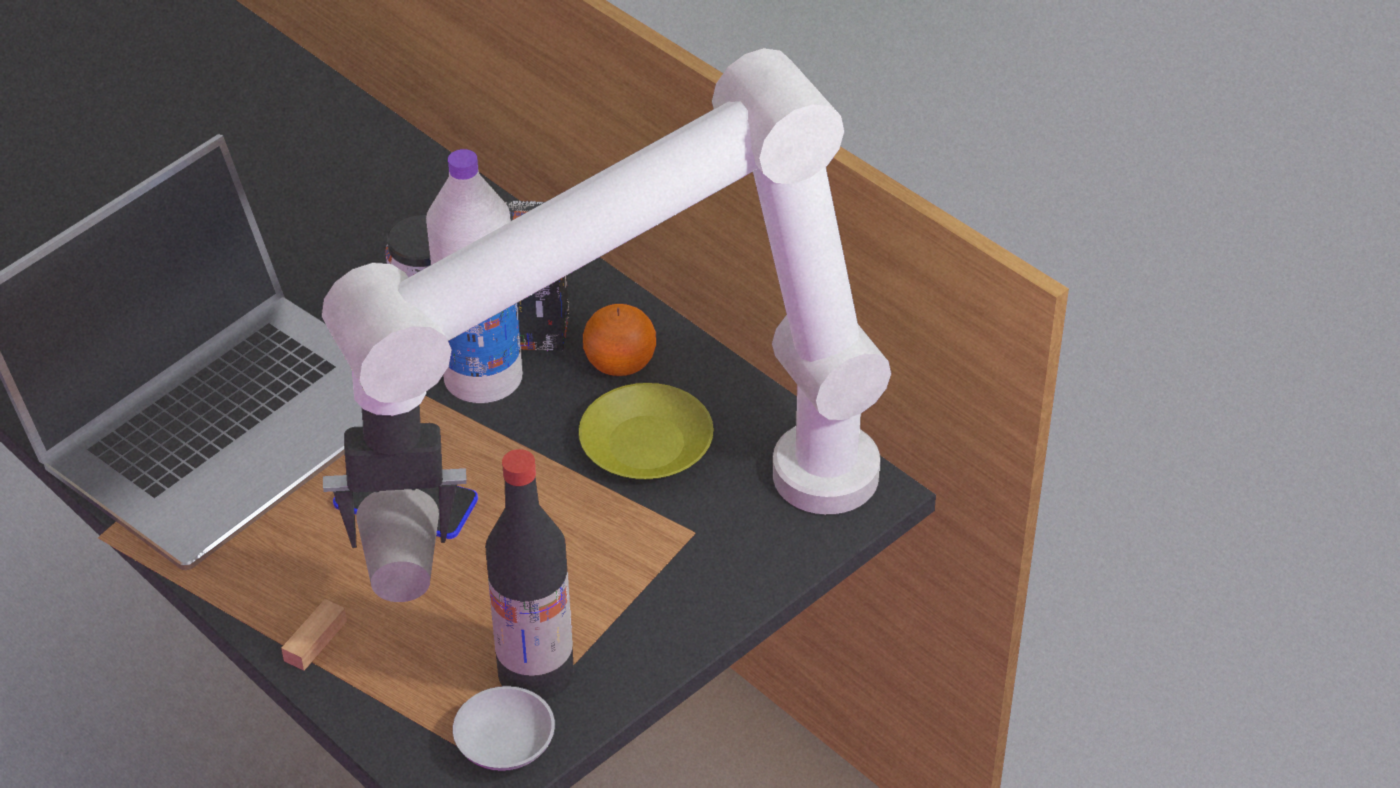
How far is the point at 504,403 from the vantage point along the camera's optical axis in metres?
2.669

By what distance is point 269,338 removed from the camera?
2.728 metres

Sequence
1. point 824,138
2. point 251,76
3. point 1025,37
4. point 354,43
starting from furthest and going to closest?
point 1025,37
point 354,43
point 251,76
point 824,138

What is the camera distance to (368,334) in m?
2.102

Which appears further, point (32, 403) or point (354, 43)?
point (354, 43)

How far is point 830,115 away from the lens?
216.7 cm

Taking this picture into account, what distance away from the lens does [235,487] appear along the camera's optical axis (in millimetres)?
2562

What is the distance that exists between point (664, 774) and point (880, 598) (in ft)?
1.554

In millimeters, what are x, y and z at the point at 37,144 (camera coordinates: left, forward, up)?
(825, 3000, 311)

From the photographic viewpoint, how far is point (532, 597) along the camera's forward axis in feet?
7.423

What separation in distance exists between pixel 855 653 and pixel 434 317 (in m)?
1.222

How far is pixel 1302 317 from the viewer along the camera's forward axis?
4.006m

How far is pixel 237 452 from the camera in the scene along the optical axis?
102.34 inches

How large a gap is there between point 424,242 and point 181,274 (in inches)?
10.63

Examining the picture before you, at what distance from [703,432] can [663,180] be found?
0.512m

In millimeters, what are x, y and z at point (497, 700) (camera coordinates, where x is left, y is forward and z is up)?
(198, 2352, -299)

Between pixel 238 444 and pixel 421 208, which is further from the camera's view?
pixel 421 208

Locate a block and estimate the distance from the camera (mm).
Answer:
[314,634], 2406 mm

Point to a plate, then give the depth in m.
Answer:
(646,430), 2.632 m
